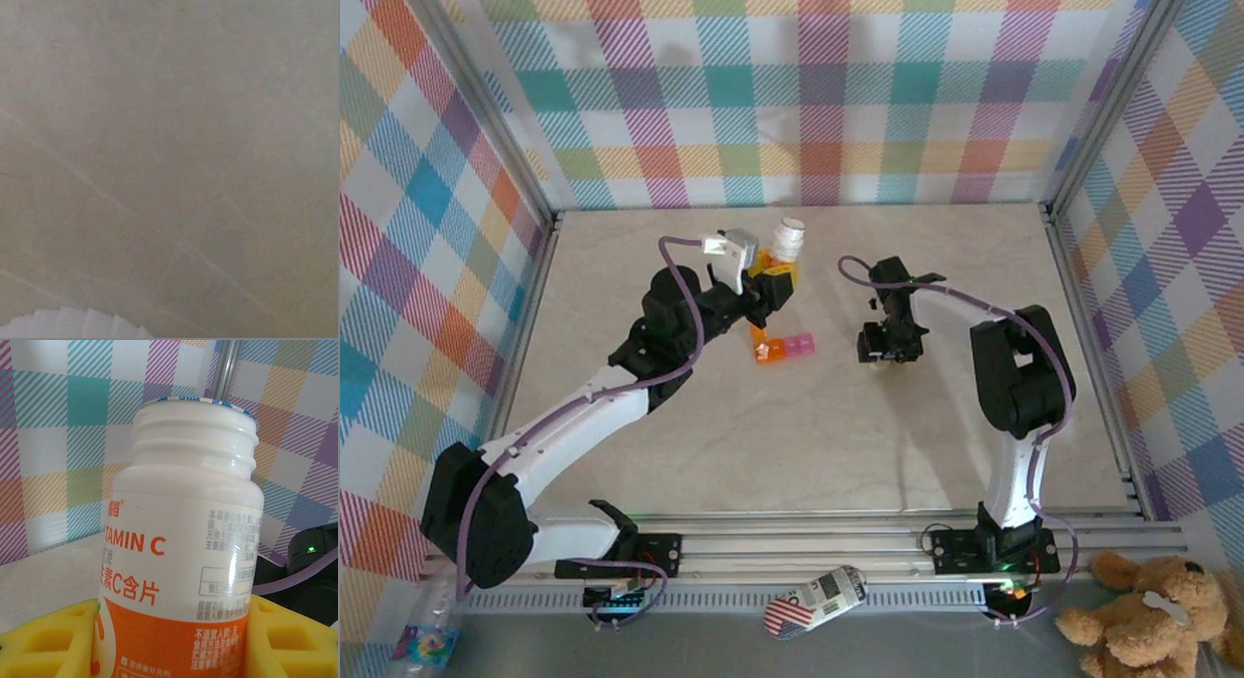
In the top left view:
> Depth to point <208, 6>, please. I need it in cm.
7.6 centimeters
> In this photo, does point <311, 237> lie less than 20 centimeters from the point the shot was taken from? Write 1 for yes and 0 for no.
1
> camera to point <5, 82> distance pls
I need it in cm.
7.8 centimeters
